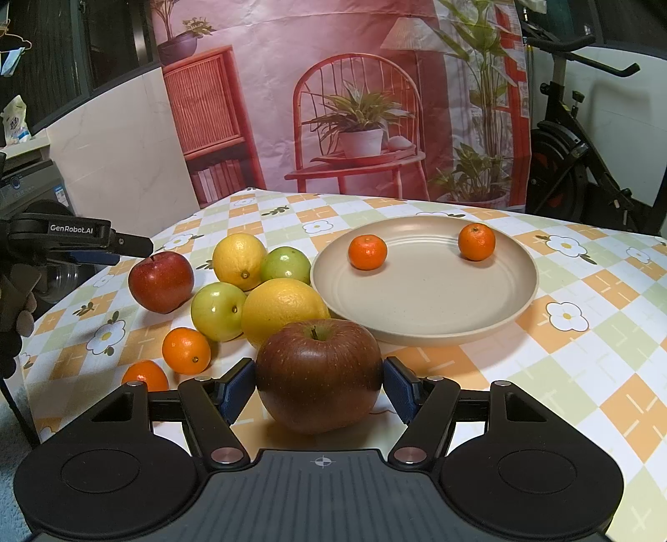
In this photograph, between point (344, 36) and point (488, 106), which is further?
point (488, 106)

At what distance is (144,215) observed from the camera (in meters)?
1.135

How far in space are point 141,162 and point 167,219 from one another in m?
0.271

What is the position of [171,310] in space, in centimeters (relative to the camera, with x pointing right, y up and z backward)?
(-15.4, -2.1, -30.1)

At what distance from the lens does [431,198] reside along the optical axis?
1005mm

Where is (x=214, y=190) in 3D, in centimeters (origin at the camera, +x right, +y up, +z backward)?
(-31.0, 29.8, -85.7)

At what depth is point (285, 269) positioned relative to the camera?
262mm

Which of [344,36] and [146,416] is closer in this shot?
[146,416]

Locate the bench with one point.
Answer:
(584,375)

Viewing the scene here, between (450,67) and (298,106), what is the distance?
53.0 centimetres

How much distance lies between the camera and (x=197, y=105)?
71.2 cm

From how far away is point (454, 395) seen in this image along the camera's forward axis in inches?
3.28

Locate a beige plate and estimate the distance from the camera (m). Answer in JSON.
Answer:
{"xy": [425, 309], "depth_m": 0.236}

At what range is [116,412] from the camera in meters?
0.071

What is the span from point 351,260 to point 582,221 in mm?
1212

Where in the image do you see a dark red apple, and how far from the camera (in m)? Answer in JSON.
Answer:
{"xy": [319, 375], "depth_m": 0.118}

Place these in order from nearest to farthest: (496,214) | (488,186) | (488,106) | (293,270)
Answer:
(293,270) < (496,214) < (488,106) < (488,186)

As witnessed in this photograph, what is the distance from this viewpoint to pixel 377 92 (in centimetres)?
78.7

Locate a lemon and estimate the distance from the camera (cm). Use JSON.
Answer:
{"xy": [239, 261], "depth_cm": 27.7}

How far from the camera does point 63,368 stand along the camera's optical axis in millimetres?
245

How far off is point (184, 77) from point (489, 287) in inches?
35.20
